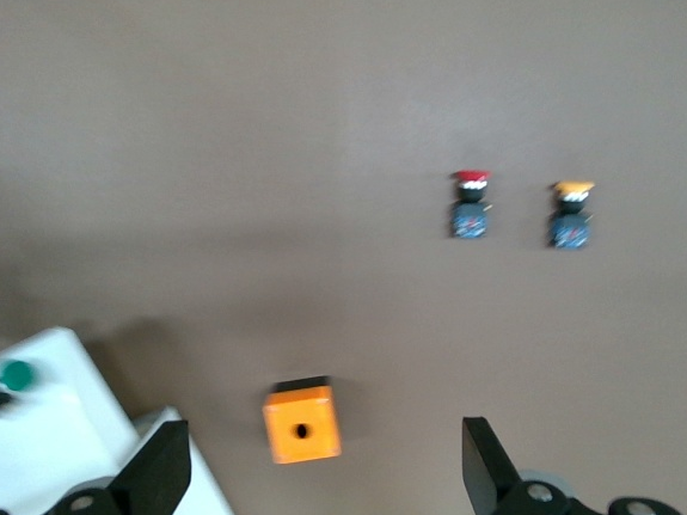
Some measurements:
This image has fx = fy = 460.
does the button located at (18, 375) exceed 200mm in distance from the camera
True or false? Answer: True.
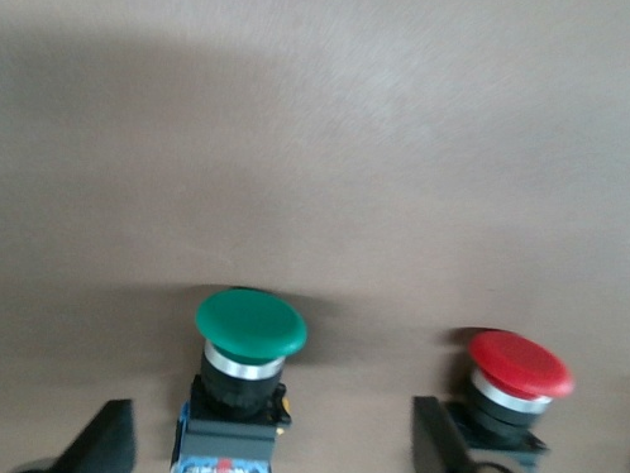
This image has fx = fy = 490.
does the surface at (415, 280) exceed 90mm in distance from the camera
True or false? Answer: True.
